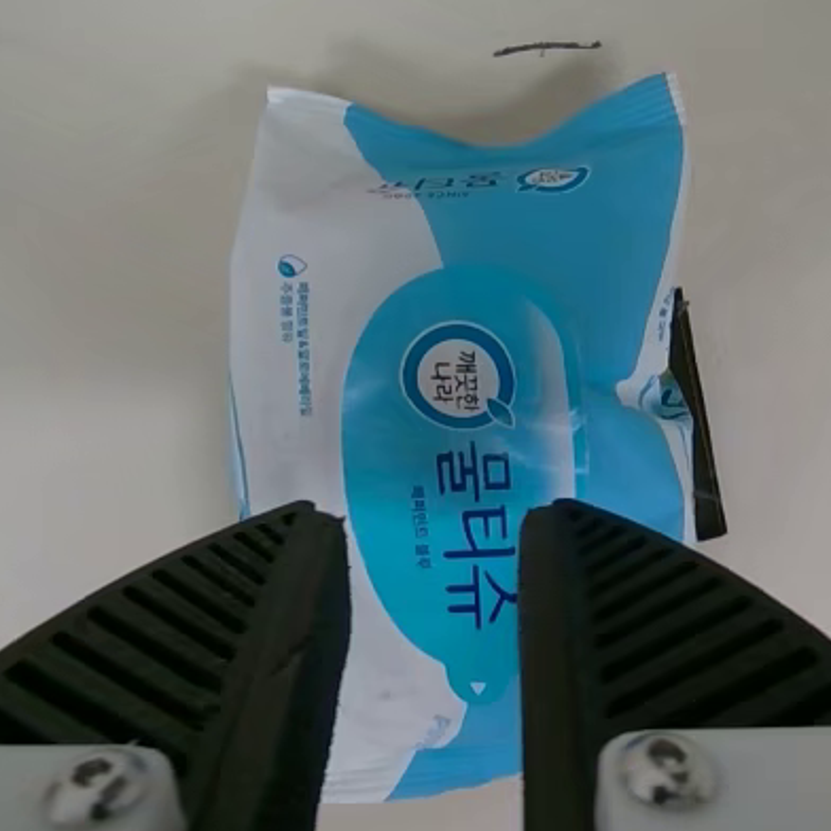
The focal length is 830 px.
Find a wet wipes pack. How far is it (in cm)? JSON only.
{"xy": [514, 276], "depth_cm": 13.3}
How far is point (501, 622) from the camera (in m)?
0.139
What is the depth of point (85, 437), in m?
0.191
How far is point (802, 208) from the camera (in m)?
0.181
